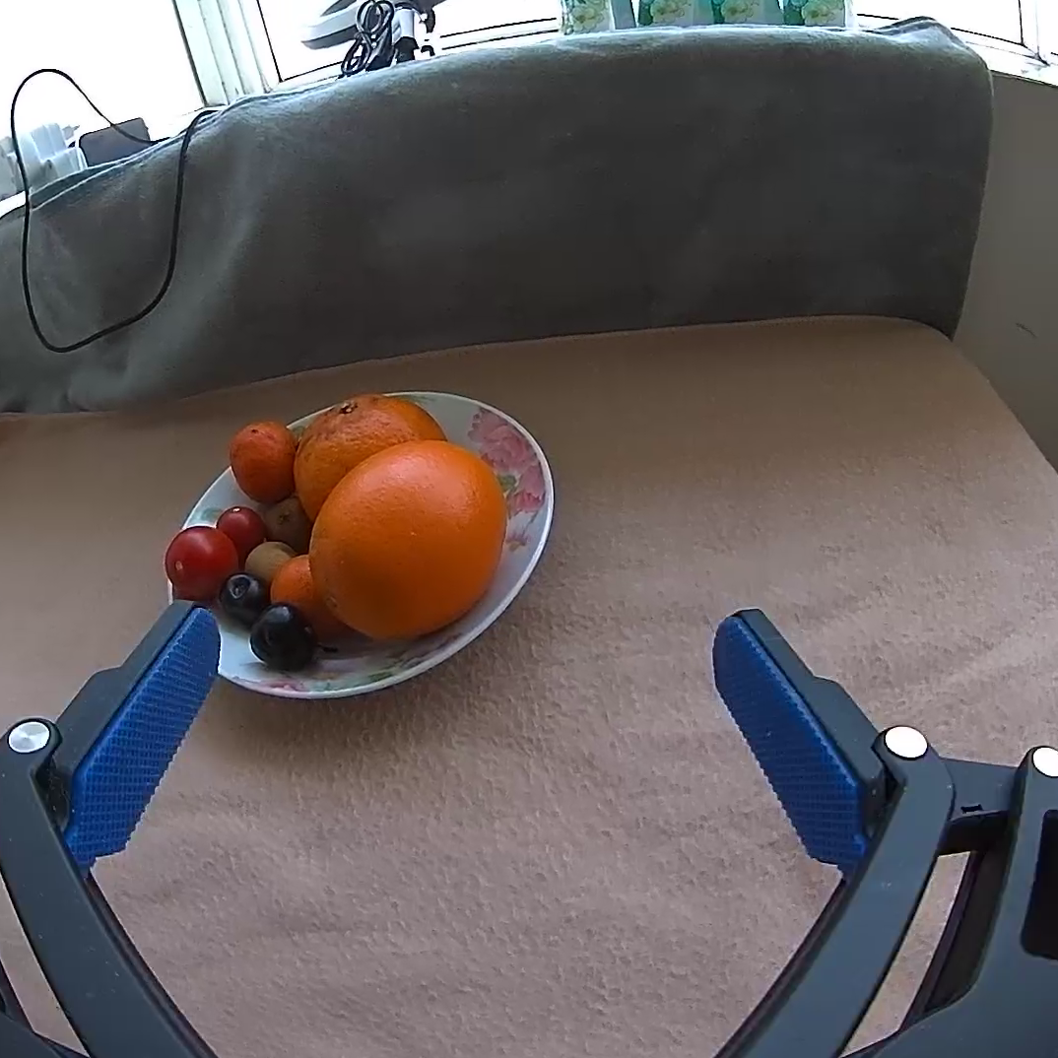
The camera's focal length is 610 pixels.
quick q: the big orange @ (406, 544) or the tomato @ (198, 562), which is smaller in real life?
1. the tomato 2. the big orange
1
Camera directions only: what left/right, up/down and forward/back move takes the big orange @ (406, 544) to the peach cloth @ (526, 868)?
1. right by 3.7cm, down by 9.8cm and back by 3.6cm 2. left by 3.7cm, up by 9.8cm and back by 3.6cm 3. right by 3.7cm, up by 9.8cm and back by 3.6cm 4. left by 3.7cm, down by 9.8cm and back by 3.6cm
1
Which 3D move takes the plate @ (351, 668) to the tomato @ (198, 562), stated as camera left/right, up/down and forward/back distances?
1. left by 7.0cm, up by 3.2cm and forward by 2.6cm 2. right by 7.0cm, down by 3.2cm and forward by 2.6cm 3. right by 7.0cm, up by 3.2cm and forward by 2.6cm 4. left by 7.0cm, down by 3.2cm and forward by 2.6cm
1
